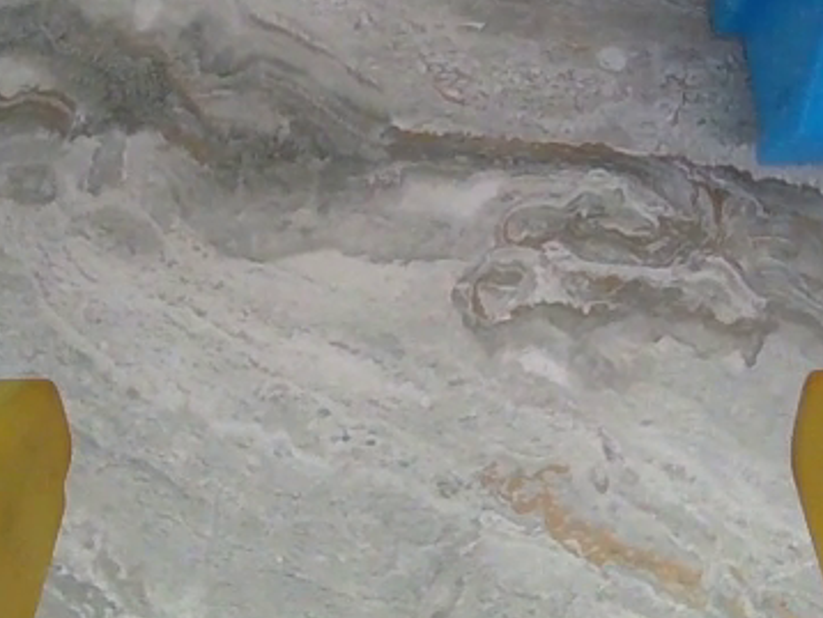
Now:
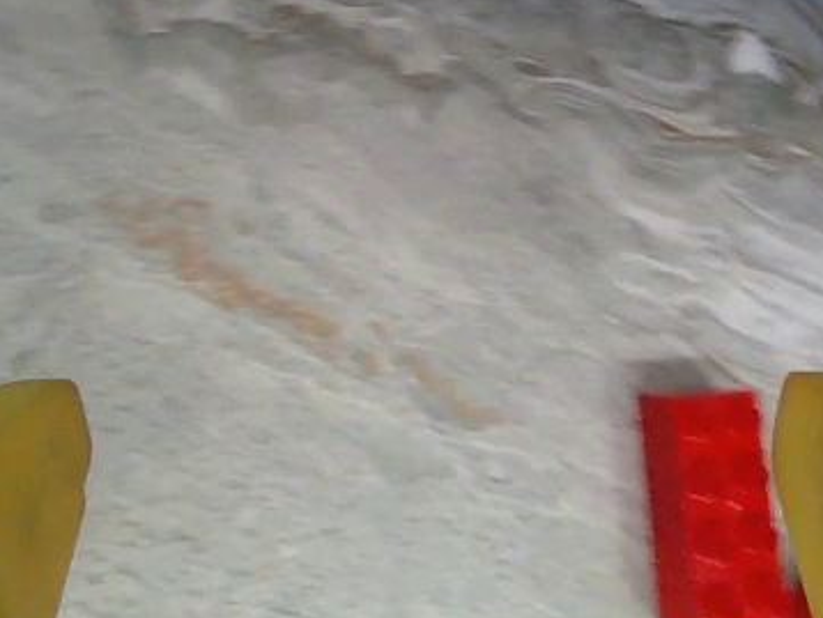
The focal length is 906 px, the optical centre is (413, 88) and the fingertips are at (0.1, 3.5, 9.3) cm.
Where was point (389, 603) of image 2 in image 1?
out of view
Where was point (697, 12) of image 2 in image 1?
out of view
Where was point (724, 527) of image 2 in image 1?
out of view
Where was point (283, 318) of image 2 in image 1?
[647, 568]
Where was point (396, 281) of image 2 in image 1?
[746, 525]
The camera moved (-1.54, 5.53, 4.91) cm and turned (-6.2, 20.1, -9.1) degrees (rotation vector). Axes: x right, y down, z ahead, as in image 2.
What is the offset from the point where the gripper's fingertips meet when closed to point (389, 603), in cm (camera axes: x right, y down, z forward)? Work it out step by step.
In image 1: out of view, so can't triangulate
Estimated depth ≈ 23.3 cm
Right of the camera ≈ -0.6 cm
Down from the camera ≈ 13.4 cm
From the fingertips = (right, down, depth) − fingertips = (-0.6, 13.4, 23.3) − (0.1, 3.5, 9.3) = (-0.7, 9.9, 14.0) cm
Would closing now pinch that exact spot? no
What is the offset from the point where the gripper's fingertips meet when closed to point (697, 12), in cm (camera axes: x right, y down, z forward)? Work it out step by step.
In image 1: out of view, so can't triangulate
Estimated depth ≈ 32.6 cm
Right of the camera = (x − centre x) × depth ÷ focal length = (697 − 413) × 32.6 ÷ 906 = 10.2 cm
Down from the camera = (y − centre y) × depth ÷ focal length = (12 − 88) × 32.6 ÷ 906 = -2.7 cm
From the fingertips = (right, down, depth) − fingertips = (10.2, -2.7, 32.6) − (0.1, 3.5, 9.3) = (10.1, -6.2, 23.3) cm
Would closing now pinch that exact spot? no
